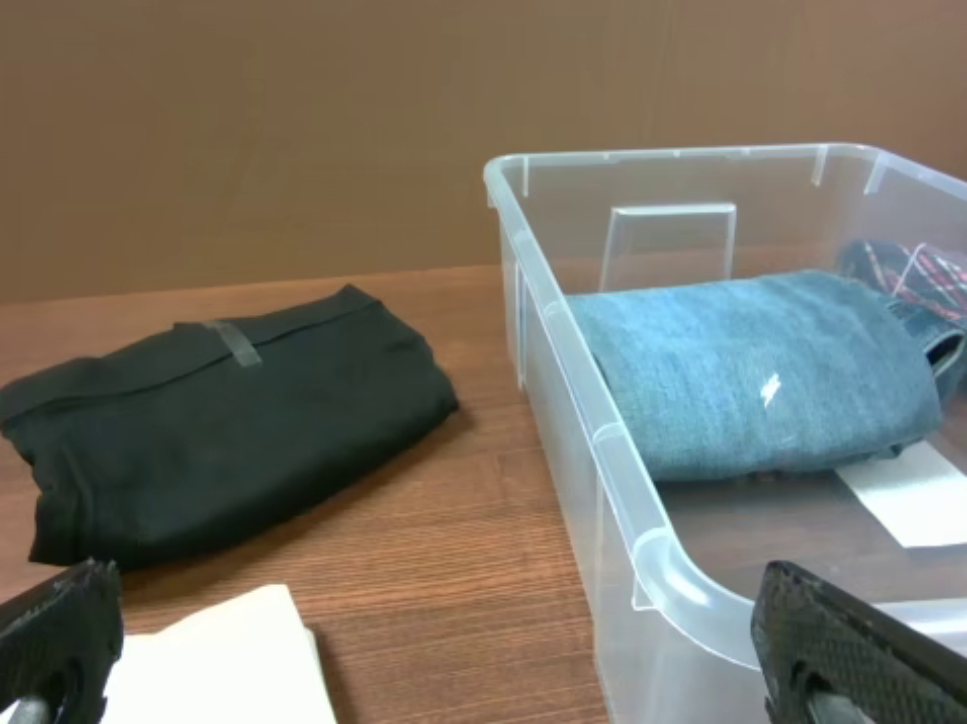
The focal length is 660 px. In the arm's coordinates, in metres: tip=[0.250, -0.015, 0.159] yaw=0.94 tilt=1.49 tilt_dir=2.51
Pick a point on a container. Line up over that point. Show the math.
Container: at (632, 219)
Spot straight below the gripper: below the picture
Offset right in the picture ≈ 0.131 m
Offset up in the picture ≈ 0.388 m
Picture right, in the arm's axes = (cos(yaw), sin(yaw)) = (cos(0.94), sin(0.94)) = (0.590, 0.808)
Picture up, in the arm's axes = (-sin(yaw), cos(yaw)) = (-0.808, 0.590)
Move = offset right × picture right + offset up × picture up = 0.131 × (0.590, 0.808) + 0.388 × (-0.808, 0.590) = (-0.236, 0.335) m
Goal = tip + move = (0.250, -0.015) + (-0.236, 0.335) = (0.014, 0.320) m
Distance to move = √((-0.236)² + 0.335²) = 0.410 m
Lined up to begin with (within 0.02 m)? 0.410 ≥ 0.02, so no
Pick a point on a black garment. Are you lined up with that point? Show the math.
Black garment: at (187, 441)
Spot straight below the gripper: below the picture
Offset right in the picture ≈ -0.138 m
Offset up in the picture ≈ 0.208 m
Picture right, in the arm's axes = (cos(yaw), sin(yaw)) = (cos(0.94), sin(0.94)) = (0.590, 0.808)
Picture up, in the arm's axes = (-sin(yaw), cos(yaw)) = (-0.808, 0.590)
Move = offset right × picture right + offset up × picture up = -0.138 × (0.590, 0.808) + 0.208 × (-0.808, 0.590) = (-0.249, 0.011) m
Goal = tip + move = (0.250, -0.015) + (-0.249, 0.011) = (0.001, -0.004) m
Distance to move = √((-0.249)² + 0.011²) = 0.249 m
Lined up (within 0.02 m)? 0.249 ≥ 0.02, so no
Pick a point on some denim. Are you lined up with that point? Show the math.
Denim: at (785, 371)
Spot straight below the gripper: below the picture
Offset right in the picture ≈ 0.178 m
Offset up in the picture ≈ 0.229 m
Picture right, in the arm's axes = (cos(yaw), sin(yaw)) = (cos(0.94), sin(0.94)) = (0.590, 0.808)
Picture up, in the arm's axes = (-sin(yaw), cos(yaw)) = (-0.808, 0.590)
Move = offset right × picture right + offset up × picture up = 0.178 × (0.590, 0.808) + 0.229 × (-0.808, 0.590) = (-0.080, 0.279) m
Goal = tip + move = (0.250, -0.015) + (-0.080, 0.279) = (0.170, 0.264) m
Distance to move = √((-0.080)² + 0.279²) = 0.290 m
Lined up (within 0.02 m)? 0.290 ≥ 0.02, so no
